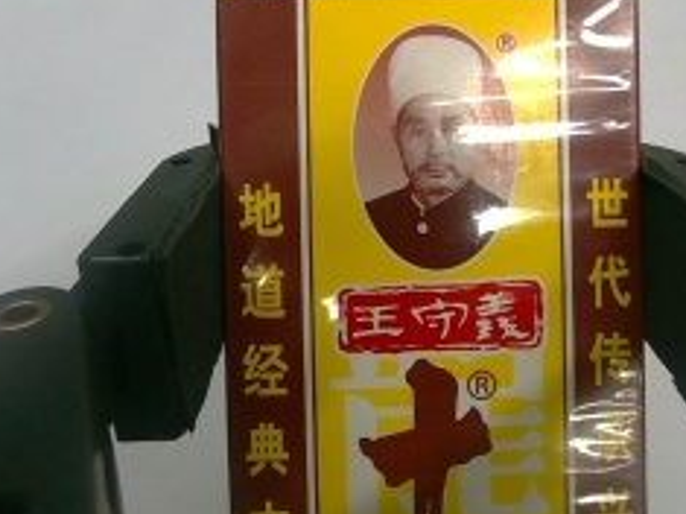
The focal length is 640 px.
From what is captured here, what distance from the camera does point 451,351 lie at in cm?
8.8

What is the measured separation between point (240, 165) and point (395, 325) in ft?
0.102

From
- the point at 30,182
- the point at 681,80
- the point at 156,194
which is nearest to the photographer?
the point at 156,194

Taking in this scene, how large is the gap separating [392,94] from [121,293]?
0.044 m

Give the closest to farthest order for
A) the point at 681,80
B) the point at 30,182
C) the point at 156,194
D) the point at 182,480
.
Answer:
1. the point at 156,194
2. the point at 182,480
3. the point at 30,182
4. the point at 681,80

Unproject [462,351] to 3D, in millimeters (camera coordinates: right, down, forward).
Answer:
(17, 13, 88)

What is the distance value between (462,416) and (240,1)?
65 mm

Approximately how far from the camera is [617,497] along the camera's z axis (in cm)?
8.7

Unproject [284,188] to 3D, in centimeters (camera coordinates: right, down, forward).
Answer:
(-0.8, -1.0, 8.9)

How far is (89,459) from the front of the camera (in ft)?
0.172

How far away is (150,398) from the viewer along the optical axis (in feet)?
0.249

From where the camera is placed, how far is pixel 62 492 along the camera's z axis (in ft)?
0.163

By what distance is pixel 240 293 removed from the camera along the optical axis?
89 mm

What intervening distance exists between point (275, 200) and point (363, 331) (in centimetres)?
2.2

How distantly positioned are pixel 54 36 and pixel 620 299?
0.696 feet

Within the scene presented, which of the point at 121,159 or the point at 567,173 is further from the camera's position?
the point at 121,159

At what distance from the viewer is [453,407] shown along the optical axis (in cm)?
8.8

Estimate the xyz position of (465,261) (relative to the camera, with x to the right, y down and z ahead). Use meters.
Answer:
(0.017, 0.001, 0.087)

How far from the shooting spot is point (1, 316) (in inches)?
2.80

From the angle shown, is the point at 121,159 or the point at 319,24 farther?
the point at 121,159

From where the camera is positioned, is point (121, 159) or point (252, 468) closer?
point (252, 468)

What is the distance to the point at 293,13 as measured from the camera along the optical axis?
0.287ft
